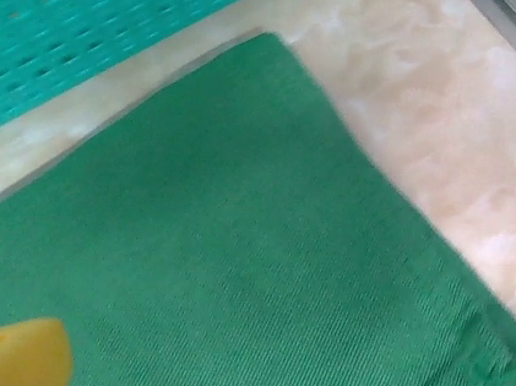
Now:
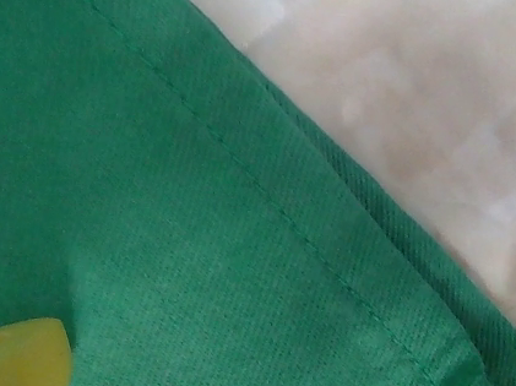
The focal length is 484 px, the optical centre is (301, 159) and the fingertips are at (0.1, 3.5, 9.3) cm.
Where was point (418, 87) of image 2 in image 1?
[447, 174]
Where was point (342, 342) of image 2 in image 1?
[405, 299]
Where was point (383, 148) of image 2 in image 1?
[429, 200]
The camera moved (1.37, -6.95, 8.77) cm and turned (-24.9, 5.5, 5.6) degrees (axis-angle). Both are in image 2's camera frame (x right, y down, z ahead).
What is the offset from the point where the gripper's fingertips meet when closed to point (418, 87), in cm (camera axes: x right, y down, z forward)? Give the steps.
Same point in image 1: (447, 174)
Lens distortion: small
Without the rotation = (447, 174) rotated by (24.9, -5.5, -5.6) degrees = (398, -59)
Parallax in y = -59 - 87 = -146 px
Pixels from centre = -59 - 159 = -218 px
Depth = (focal length · move down - pixels from centre · move ahead) / parallax = (484 · (-6.95) - (-218) · 8.77) / (-146) = (-3363.8 - (-1911.86)) / (-146) = -1451.94 / (-146) = 9.9 cm
Right of the camera = (x - centre x) · depth / focal length = (418 - 301) · 9.9 / 484 = 2.4 cm
Down from the camera = (y - centre y) · depth / focal length = (87 - 159) · 9.9 / 484 = -1.5 cm
From the fingertips = (right, down, depth) - fingertips = (2.4, -1.5, 9.9) - (0.1, 3.5, 9.3) = (2.3, -5.0, 0.6) cm
Between the fingers? no
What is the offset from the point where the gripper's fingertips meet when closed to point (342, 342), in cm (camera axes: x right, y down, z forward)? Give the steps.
Same point in image 1: (405, 299)
Lens distortion: small
Without the rotation = (405, 299) rotated by (24.9, -5.5, -5.6) degrees = (357, 76)
Parallax in y = 76 - 342 = -266 px
Pixels from centre = 76 - 159 = -83 px
Depth = (focal length · move down - pixels from centre · move ahead) / parallax = (484 · (-6.95) - (-83) · 8.77) / (-266) = (-3363.8 - (-727.91)) / (-266) = -2635.89 / (-266) = 9.9 cm
Right of the camera = (x - centre x) · depth / focal length = (342 - 301) · 9.9 / 484 = 0.8 cm
Down from the camera = (y - centre y) · depth / focal length = (342 - 159) · 9.9 / 484 = 3.7 cm
From the fingertips = (right, down, depth) - fingertips = (0.8, 3.7, 9.9) - (0.1, 3.5, 9.3) = (0.7, 0.2, 0.6) cm
Between the fingers? yes
